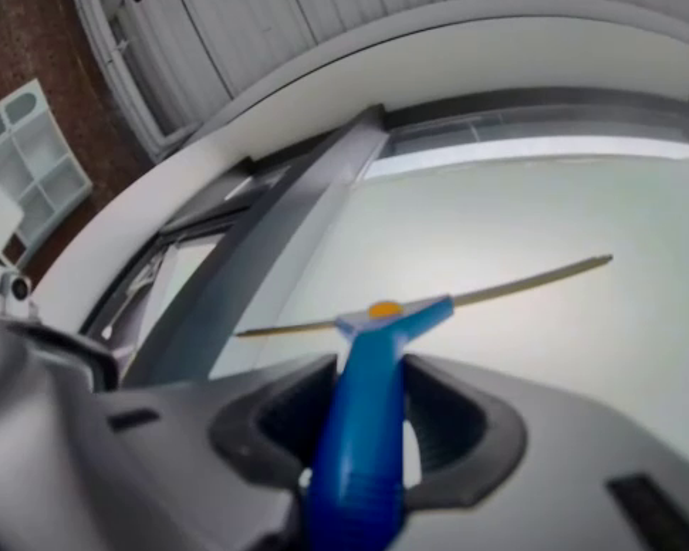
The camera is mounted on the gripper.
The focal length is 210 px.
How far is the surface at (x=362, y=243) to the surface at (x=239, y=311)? 22.1 cm
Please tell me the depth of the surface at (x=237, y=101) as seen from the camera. 105.4 cm
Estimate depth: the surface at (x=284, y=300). 34.4 cm
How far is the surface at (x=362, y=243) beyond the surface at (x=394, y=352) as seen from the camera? 26.0 cm
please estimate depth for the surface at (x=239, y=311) 27.5 cm
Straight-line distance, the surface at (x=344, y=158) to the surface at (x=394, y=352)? 52.6 cm
